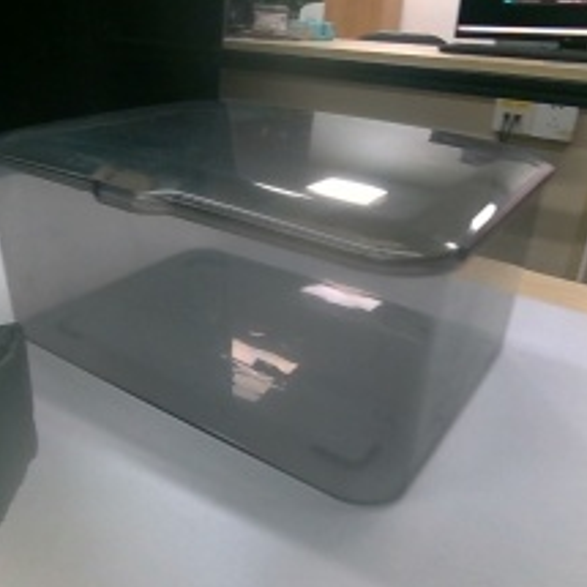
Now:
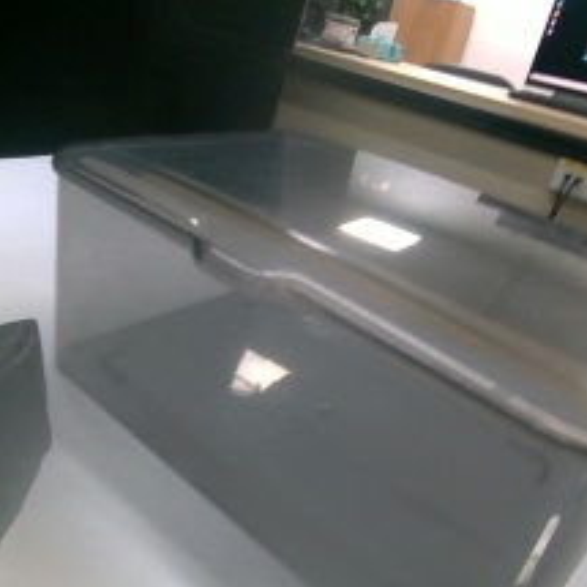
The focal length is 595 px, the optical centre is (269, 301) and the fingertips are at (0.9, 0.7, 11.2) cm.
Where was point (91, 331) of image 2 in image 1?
[48, 301]
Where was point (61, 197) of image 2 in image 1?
out of view
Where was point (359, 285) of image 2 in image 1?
[236, 192]
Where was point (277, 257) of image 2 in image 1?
[165, 183]
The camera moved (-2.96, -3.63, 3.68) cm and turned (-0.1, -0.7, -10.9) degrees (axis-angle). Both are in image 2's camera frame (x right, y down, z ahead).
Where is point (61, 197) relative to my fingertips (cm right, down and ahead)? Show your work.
Match in image 1: out of view, so can't triangulate
Depth by eye ≈ 23.9 cm
Right of the camera = (x - centre x) · depth / focal length = (61 - 269) · 23.9 / 595 = -8.4 cm
Down from the camera = (y - centre y) · depth / focal length = (197 - 301) · 23.9 / 595 = -4.2 cm
From the fingertips = (right, down, depth) - fingertips = (-8.4, -4.2, 23.9) - (0.9, 0.7, 11.2) = (-9.3, -4.9, 12.7) cm
Would closing now pinch that exact spot? no
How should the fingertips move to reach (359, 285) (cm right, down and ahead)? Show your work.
Match in image 1: (236, 192)
Lens distortion: small
Corrected for the turn = (236, 192) rotated by (0.1, 0.7, 10.9) degrees = (265, 187)
Disparity in y = 187 - 285 = -98 px
Pixels from centre = 187 - 301 = -114 px
Depth = (focal length · move down - pixels from centre · move ahead) / disparity = (595 · (-3.63) - (-114) · 3.68) / (-98) = (-2159.85 - (-419.52)) / (-98) = -1740.33 / (-98) = 17.8 cm
Right of the camera = (x - centre x) · depth / focal length = (359 - 269) · 17.8 / 595 = 2.7 cm
Down from the camera = (y - centre y) · depth / focal length = (285 - 301) · 17.8 / 595 = -0.5 cm
From the fingertips = (right, down, depth) - fingertips = (2.7, -0.5, 17.8) - (0.9, 0.7, 11.2) = (1.8, -1.2, 6.6) cm
Would closing now pinch that exact spot? no
